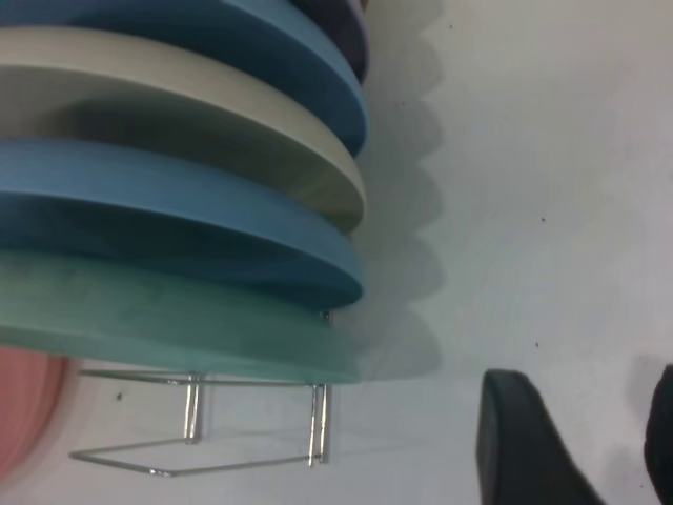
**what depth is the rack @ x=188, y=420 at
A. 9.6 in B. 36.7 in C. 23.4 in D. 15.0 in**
D.

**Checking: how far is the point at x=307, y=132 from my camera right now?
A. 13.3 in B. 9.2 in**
B.

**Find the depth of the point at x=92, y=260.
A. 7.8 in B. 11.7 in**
A.

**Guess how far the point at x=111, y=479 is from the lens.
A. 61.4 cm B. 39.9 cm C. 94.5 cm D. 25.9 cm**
B.

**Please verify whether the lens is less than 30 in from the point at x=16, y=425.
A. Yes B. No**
A.

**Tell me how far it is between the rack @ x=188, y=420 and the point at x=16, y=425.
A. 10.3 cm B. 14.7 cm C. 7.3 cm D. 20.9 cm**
B.

